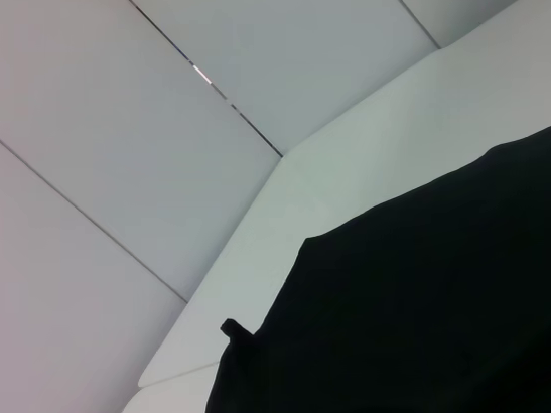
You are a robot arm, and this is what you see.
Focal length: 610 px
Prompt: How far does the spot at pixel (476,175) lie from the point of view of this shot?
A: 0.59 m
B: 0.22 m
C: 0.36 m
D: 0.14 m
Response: A

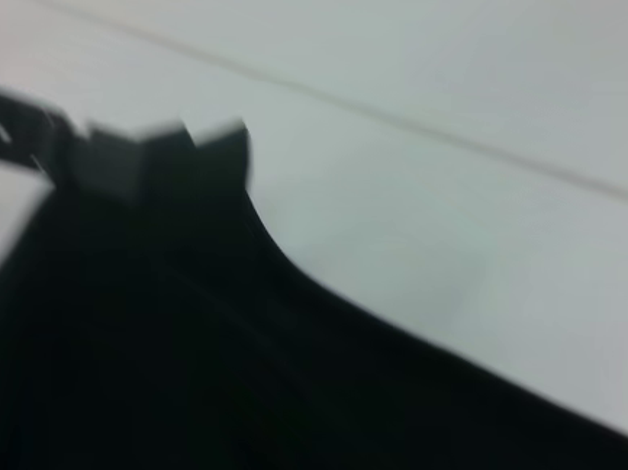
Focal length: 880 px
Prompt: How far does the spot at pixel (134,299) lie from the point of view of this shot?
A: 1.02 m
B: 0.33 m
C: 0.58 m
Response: B

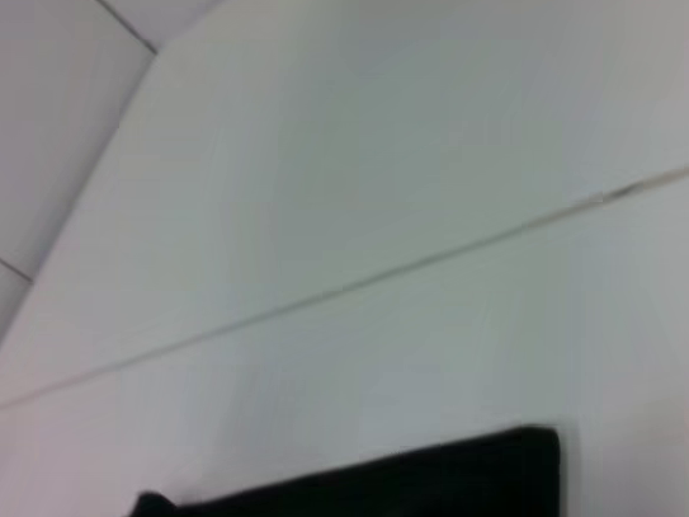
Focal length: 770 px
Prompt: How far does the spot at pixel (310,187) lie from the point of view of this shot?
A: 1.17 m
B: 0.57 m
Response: B

